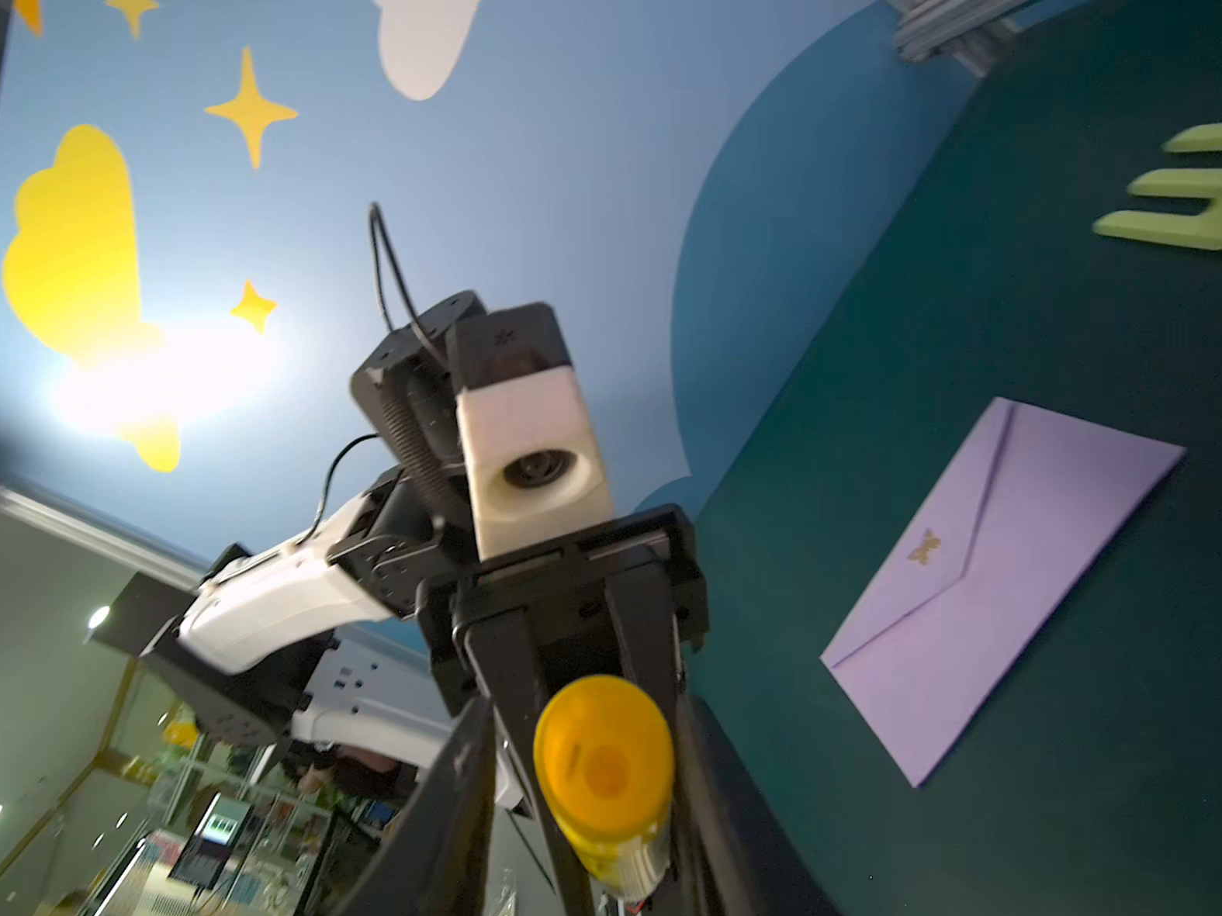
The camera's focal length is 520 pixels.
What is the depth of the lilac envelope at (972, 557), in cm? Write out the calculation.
Physical size ≈ 10.0 cm
Edges: (917, 513), (1048, 617)
Apparent size = √((1048 − 917)² + (617 − 513)²) = 167 px
Depth = focal length × physical size ÷ apparent size = 520 × 10.0 ÷ 167 = 31.1 cm
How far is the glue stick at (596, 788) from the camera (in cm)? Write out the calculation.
Physical size ≈ 2.2 cm
Edges: (541, 788), (672, 788)
Apparent size = 672 − 541 = 131 px
Depth = focal length × physical size ÷ apparent size = 520 × 2.2 ÷ 131 = 8.7 cm
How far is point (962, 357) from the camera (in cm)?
41.0
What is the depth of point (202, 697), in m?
0.38
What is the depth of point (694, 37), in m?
0.55
